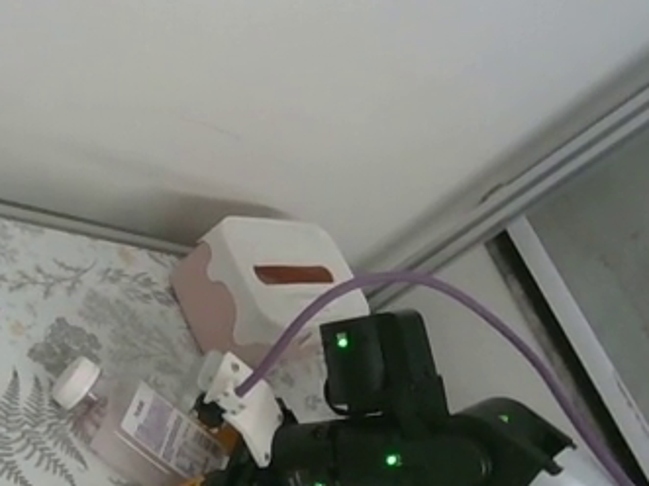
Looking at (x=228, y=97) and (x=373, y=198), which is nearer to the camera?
(x=228, y=97)

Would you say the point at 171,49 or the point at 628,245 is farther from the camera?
the point at 628,245

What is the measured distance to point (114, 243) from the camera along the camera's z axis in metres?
0.726

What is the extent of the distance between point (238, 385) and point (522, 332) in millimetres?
566

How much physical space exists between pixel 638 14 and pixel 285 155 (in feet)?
1.260

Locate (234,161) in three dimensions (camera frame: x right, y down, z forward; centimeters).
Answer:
(-9.3, -8.2, 79.2)

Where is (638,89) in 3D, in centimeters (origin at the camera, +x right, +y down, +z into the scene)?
(33.9, -16.6, 92.4)

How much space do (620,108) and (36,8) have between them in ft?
2.143

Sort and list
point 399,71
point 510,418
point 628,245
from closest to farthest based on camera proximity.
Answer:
point 510,418, point 399,71, point 628,245

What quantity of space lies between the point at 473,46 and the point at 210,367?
43.3cm

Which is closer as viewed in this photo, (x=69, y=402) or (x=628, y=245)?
(x=69, y=402)

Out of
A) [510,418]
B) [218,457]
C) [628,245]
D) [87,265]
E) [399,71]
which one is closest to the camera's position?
[510,418]

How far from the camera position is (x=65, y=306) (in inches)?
24.81

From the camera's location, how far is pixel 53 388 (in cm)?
54.8

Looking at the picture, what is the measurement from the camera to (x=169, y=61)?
0.642 metres

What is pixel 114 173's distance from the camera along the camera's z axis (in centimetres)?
73.0

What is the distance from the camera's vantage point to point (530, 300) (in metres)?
1.017

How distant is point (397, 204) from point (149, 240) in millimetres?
348

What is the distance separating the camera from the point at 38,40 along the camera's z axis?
0.568 meters

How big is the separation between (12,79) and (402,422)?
391 millimetres

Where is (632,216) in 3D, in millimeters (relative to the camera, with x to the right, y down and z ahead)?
(346, -27, 947)

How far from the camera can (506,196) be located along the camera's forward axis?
99.4 cm

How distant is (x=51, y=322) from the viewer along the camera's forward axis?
0.608 metres
